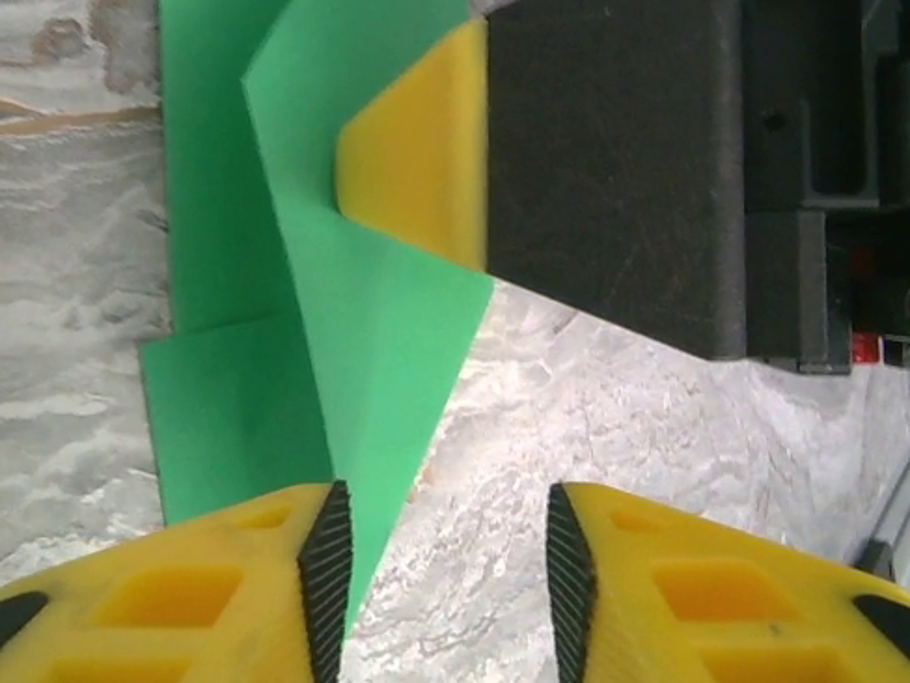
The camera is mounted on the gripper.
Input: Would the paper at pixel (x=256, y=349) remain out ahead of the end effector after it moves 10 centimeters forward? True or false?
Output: False.
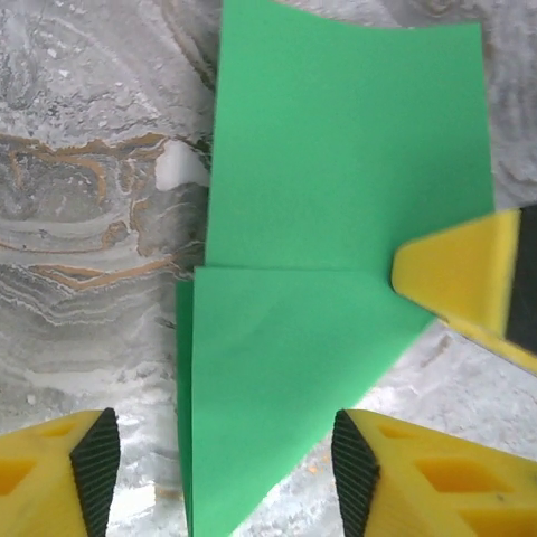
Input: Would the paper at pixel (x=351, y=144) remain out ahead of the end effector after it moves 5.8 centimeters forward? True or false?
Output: True.
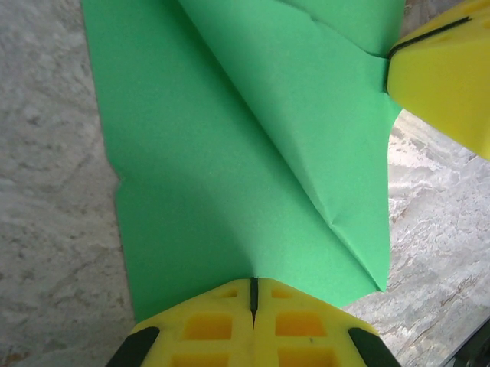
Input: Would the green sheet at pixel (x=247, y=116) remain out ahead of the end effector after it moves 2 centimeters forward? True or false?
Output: False.
